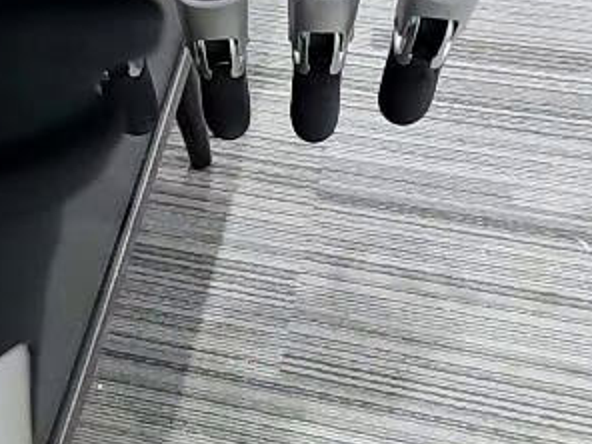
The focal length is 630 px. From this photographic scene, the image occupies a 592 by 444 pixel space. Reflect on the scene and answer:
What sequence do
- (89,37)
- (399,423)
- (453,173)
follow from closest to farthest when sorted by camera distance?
(89,37) → (399,423) → (453,173)

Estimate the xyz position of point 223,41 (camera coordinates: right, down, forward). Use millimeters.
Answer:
(-19, -46, 164)

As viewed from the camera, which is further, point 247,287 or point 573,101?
point 573,101

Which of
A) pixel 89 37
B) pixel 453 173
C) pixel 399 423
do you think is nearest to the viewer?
pixel 89 37

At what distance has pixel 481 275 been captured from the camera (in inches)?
24.62

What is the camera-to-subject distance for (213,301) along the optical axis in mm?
618

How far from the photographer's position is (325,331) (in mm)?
602

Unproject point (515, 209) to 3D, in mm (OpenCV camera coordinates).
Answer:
(219, -12, 658)

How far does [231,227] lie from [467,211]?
0.790ft

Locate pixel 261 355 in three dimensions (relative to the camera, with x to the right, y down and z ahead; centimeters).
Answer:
(-3.4, 12.7, 59.2)

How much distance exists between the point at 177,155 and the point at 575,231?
0.42m

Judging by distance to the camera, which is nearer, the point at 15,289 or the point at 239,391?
the point at 15,289

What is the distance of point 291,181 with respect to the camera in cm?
68.0

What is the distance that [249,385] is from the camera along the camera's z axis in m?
0.58

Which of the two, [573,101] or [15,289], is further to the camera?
[573,101]

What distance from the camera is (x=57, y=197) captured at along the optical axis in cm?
6.7

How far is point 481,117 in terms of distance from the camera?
71.1cm

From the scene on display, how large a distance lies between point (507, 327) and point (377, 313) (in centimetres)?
12.0

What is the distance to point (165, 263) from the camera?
2.095ft

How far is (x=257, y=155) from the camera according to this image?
2.290 ft

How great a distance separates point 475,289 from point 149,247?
1.077 ft

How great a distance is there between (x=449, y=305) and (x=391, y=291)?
56 mm

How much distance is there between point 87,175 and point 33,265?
12 mm
